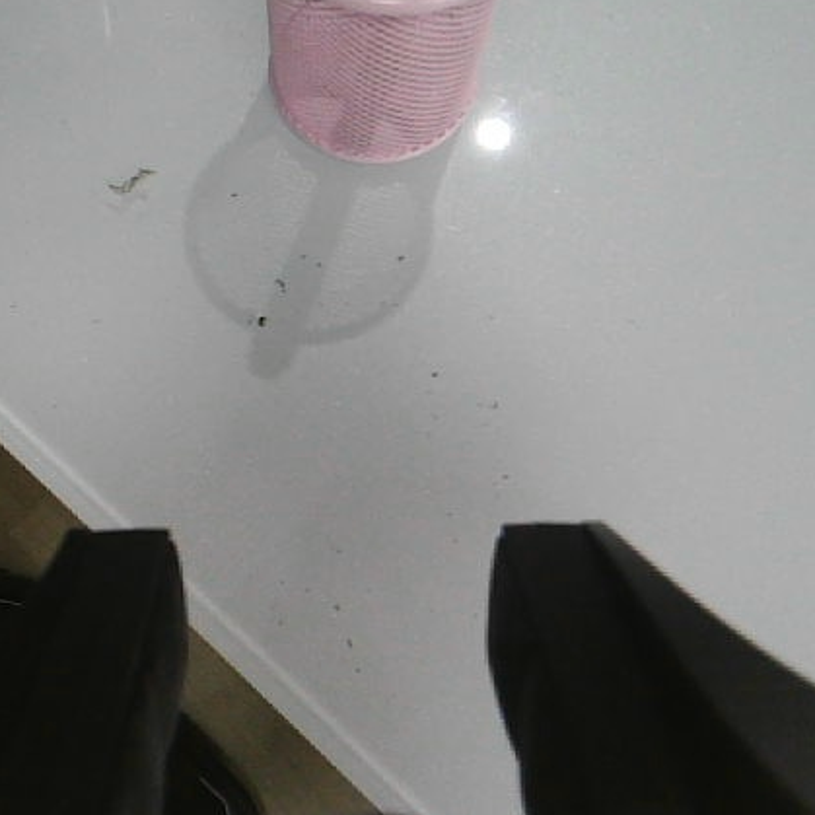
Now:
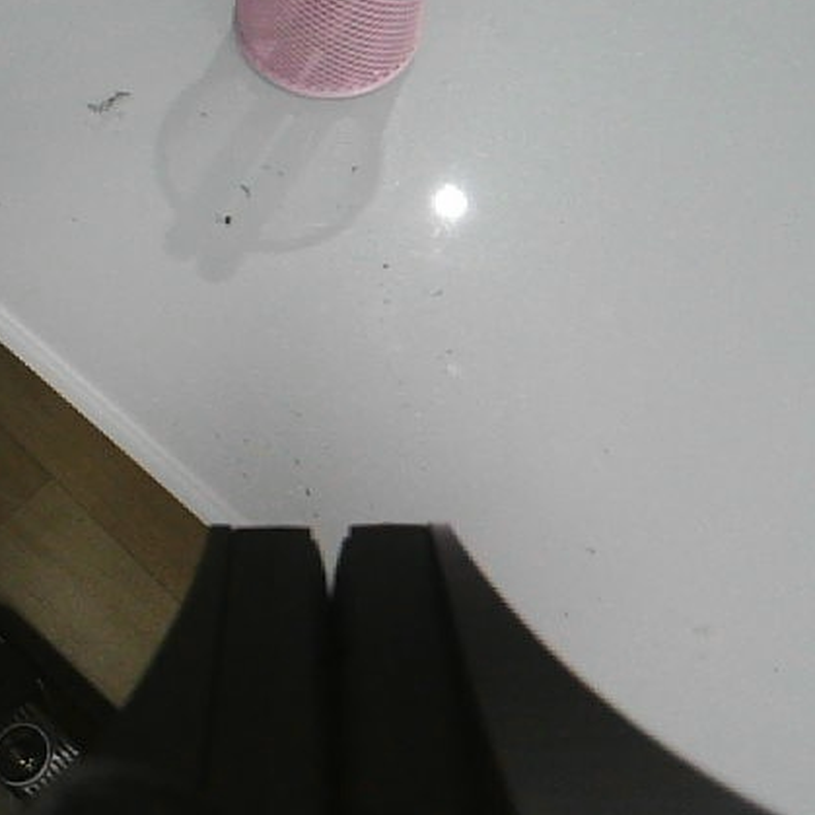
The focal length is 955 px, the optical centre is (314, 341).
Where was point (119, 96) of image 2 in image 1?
[143, 174]
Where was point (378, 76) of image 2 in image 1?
[429, 140]
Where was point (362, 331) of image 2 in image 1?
[412, 446]
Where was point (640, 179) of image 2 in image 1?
[725, 261]
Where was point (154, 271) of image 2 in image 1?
[183, 377]
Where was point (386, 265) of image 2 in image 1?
[437, 367]
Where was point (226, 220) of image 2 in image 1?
[260, 321]
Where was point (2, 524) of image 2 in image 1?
[41, 499]
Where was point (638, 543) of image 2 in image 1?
hidden
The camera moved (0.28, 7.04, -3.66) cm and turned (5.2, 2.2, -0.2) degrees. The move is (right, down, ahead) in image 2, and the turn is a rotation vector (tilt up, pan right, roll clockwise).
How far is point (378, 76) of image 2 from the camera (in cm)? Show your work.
In image 1: (429, 140)
Lens distortion: small
Without the rotation = (429, 140) rotated by (-5.2, -2.2, 0.2) degrees = (391, 230)
Disparity in y = 230 - 76 = 154 px
Pixels from centre = 230 - 341 = -111 px
Depth = (focal length · move down - pixels from centre · move ahead) / disparity = (955 · 7.04 - (-111) · (-3.66)) / 154 = (6723.2 - 406.26) / 154 = 6316.94 / 154 = 41.0 cm
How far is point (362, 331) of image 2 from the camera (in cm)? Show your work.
In image 1: (412, 446)
Lens distortion: small
Without the rotation = (412, 446) rotated by (-5.2, -2.2, 0.2) degrees = (376, 535)
Disparity in y = 535 - 331 = 204 px
Pixels from centre = 535 - 341 = 194 px
Depth = (focal length · move down - pixels from centre · move ahead) / disparity = (955 · 7.04 - 194 · (-3.66)) / 204 = (6723.2 - (-710.04)) / 204 = 7433.24 / 204 = 36.4 cm
